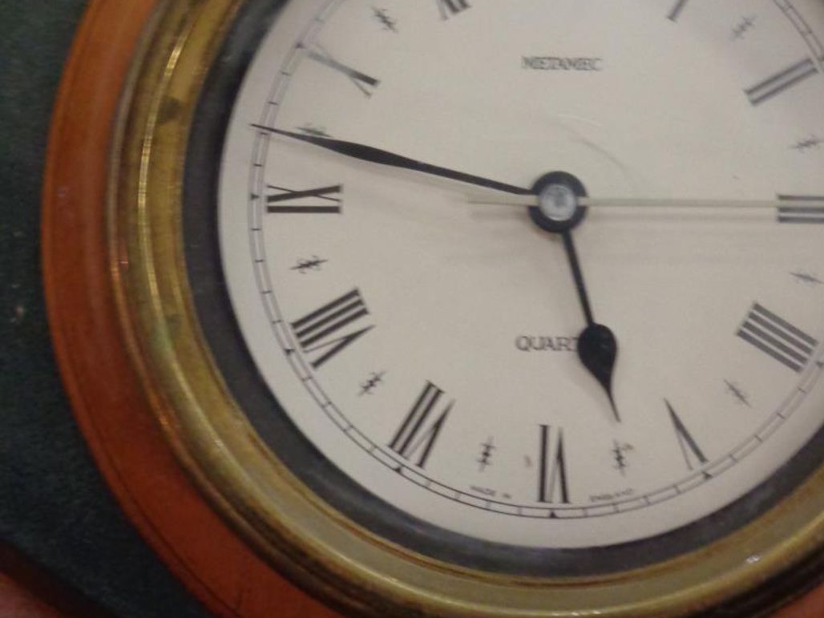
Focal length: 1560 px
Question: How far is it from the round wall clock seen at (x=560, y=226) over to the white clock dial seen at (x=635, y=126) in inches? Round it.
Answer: 1 inch

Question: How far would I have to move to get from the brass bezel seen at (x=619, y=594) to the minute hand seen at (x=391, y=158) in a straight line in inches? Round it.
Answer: 3 inches

